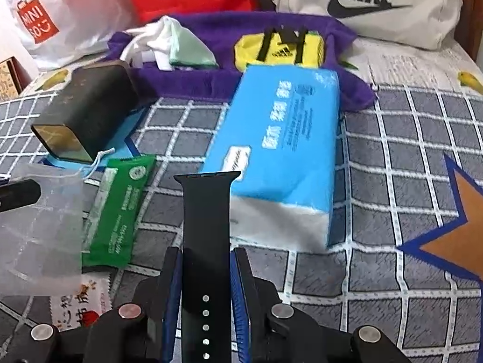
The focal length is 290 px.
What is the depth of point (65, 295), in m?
0.205
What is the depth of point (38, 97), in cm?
42.5
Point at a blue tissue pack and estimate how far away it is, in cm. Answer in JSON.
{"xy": [276, 135], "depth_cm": 18.8}
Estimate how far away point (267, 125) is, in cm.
19.6
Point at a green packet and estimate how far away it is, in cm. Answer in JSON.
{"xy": [110, 226], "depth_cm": 24.0}
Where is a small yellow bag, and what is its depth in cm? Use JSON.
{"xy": [276, 47], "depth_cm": 32.6}
